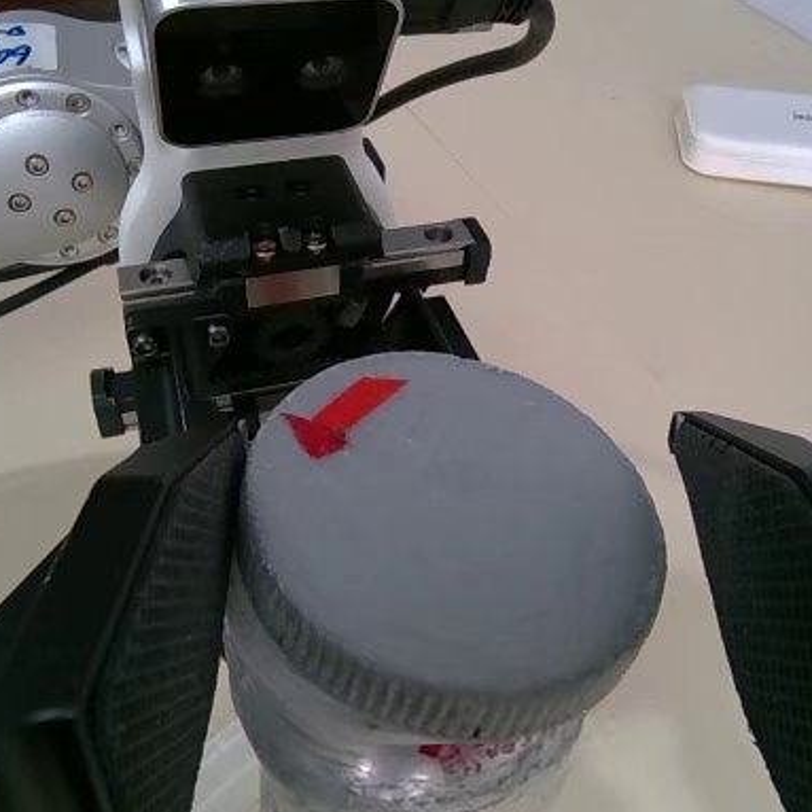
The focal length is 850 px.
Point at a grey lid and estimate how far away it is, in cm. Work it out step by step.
Location: (456, 571)
Endpoints: (245, 498), (659, 601)
Size in the image = √((659 - 245)² + (601 - 498)²) = 427 px
Real size ≈ 4.2 cm
Distance = focal length · real size / size in the image = 850 · 4.2 / 427 = 8.4 cm
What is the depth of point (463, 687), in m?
0.072
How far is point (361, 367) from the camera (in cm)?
11.0
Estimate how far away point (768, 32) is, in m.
0.749
